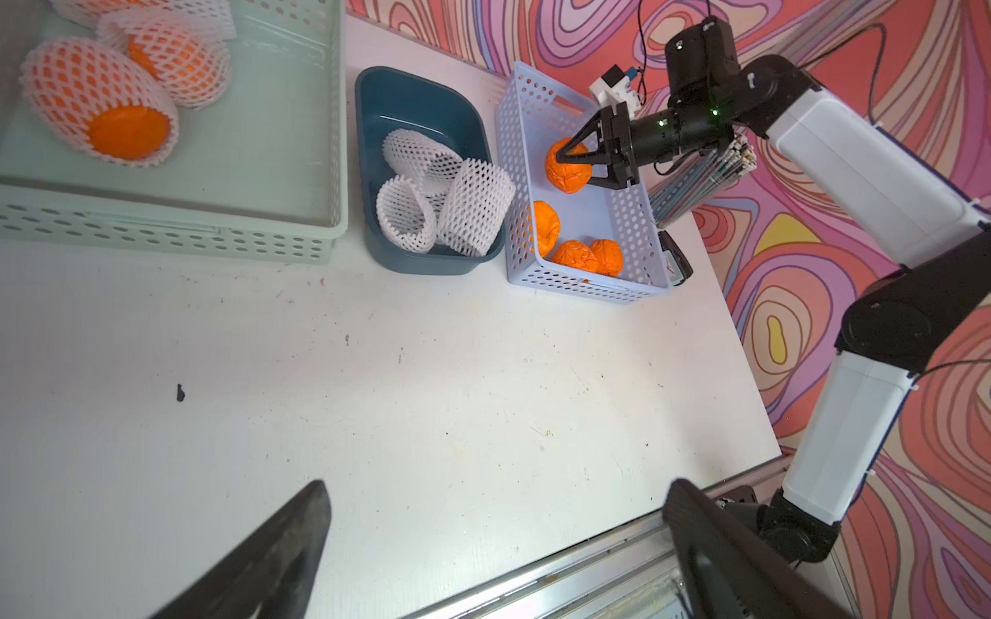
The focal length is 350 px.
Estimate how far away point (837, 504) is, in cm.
38.7
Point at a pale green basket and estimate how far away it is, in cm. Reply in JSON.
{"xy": [245, 194], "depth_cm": 35.1}
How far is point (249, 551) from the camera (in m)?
0.07
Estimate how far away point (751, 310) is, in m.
0.76
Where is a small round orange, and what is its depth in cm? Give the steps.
Location: (573, 254)
Opposite edges: (557, 250), (597, 259)
Apparent size = √((597 - 557)² + (259 - 250)²) = 41 px
Actual size ≈ 5.8 cm
Distance = focal length · actual size / apparent size = 350 · 5.8 / 41 = 49.5 cm
